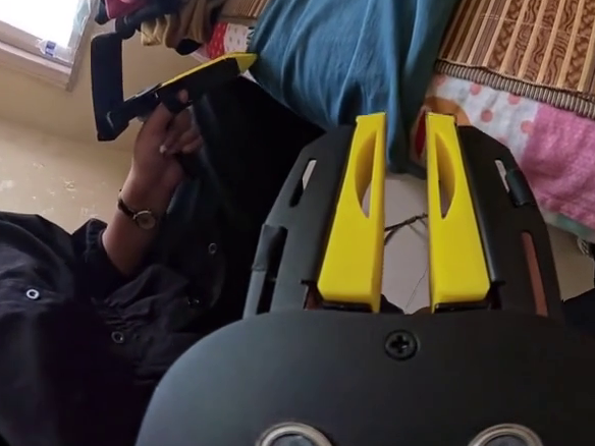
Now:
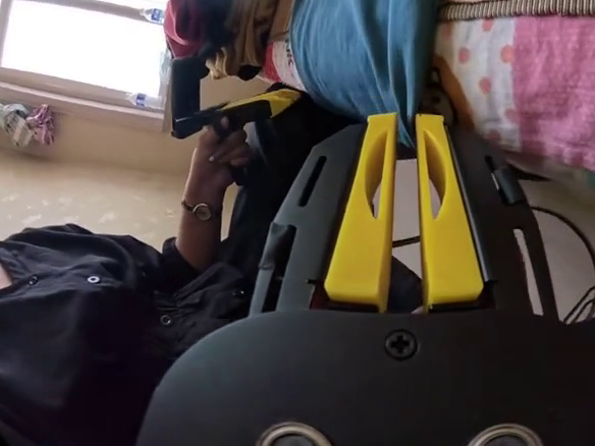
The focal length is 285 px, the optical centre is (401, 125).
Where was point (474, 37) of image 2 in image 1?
[499, 104]
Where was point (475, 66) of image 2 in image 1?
[495, 127]
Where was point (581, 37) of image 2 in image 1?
[585, 132]
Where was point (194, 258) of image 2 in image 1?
[124, 262]
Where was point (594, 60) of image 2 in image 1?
[590, 150]
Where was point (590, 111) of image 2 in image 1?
[576, 179]
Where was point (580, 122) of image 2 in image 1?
[566, 184]
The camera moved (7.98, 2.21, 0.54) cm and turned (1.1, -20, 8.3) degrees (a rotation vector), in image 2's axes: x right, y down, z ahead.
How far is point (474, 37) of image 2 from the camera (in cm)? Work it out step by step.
Same point in image 1: (499, 104)
Lens distortion: small
Without the rotation = (499, 104) rotated by (-1.1, 20, -8.3) degrees = (626, 81)
Shift in x = 626 - 474 = 152 px
Pixels from centre = 626 - 401 = 225 px
Depth = (focal length * move right - pixels from centre * move ahead) / shift = (285 * 7.98 - 225 * 0.54) / 152 = (2274.3 - 121.5) / 152 = 2152.8 / 152 = 14.2 cm
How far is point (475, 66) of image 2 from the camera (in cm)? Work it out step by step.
Same point in image 1: (495, 127)
Lens distortion: small
Without the rotation = (495, 127) rotated by (-1.1, 20, -8.3) degrees = (625, 109)
Shift in x = 625 - 475 = 150 px
Pixels from centre = 625 - 401 = 224 px
Depth = (focal length * move right - pixels from centre * move ahead) / shift = (285 * 7.98 - 224 * 0.54) / 150 = (2274.3 - 120.96) / 150 = 2153.34 / 150 = 14.4 cm
